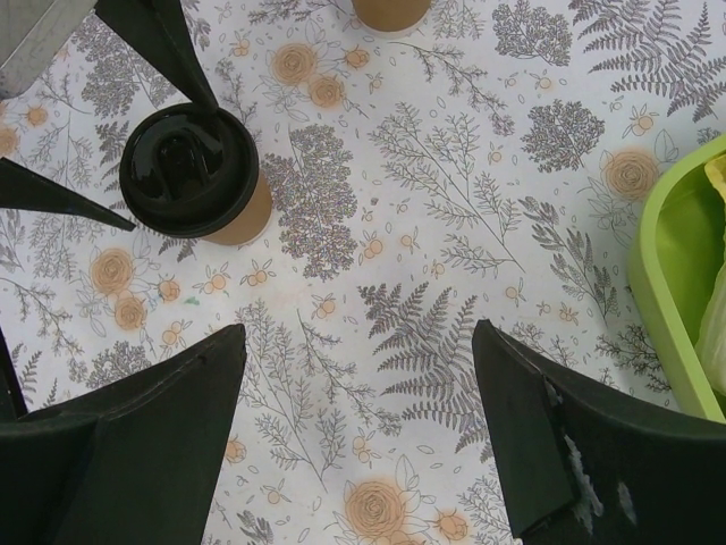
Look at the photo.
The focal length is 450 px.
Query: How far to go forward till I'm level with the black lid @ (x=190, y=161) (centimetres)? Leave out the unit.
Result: 14.3
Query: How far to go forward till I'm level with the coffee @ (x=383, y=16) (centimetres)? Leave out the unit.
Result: 29.9
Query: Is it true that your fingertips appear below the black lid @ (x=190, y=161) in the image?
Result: yes
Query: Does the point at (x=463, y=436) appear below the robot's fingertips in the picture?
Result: yes
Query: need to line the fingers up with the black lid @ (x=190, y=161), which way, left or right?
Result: left
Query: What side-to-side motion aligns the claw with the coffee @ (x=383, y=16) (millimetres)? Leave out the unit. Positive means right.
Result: +16
